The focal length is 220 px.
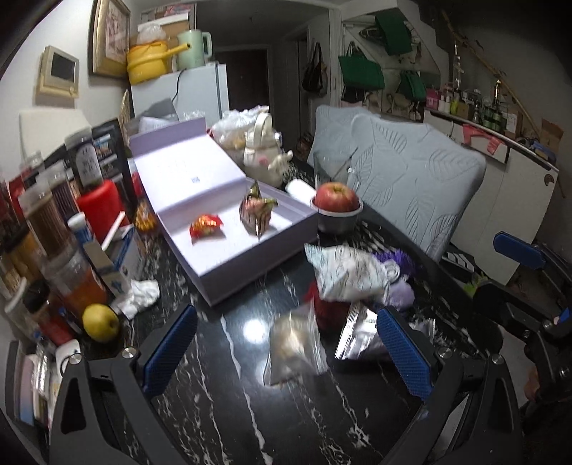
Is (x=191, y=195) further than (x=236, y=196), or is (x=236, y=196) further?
(x=236, y=196)

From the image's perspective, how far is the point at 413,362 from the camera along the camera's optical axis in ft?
0.219

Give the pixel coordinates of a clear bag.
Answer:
(293,347)

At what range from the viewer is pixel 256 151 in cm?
47.8

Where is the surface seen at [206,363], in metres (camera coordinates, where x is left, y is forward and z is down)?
(0.091, 0.214, 0.140)

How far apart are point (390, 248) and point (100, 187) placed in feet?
1.767

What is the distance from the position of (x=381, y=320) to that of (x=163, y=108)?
0.769 m

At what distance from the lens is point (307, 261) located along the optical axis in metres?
0.348

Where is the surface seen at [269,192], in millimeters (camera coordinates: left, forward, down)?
(32, 444, -101)

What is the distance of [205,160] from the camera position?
0.483 metres

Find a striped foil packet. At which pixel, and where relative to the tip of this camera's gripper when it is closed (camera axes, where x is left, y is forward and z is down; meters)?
[257,211], offset (0.049, 0.255, -0.090)

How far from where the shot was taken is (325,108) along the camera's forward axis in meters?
0.957

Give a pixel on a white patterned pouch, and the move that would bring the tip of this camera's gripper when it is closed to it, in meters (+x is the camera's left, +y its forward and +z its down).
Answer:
(346,272), offset (-0.064, 0.087, -0.004)

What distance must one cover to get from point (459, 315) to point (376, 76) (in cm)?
211.7

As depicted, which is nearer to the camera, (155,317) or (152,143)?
(155,317)

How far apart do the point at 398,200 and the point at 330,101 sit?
1.723 m

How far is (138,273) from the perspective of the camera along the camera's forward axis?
1.024ft

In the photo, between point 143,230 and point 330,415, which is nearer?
point 330,415

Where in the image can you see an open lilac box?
[229,250]

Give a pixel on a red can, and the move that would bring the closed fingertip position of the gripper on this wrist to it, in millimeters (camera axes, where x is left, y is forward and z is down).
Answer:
(98, 203), offset (323, 145, -102)

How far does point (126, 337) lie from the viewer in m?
0.227

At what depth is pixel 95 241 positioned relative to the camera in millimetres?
211

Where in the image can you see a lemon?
(100, 322)
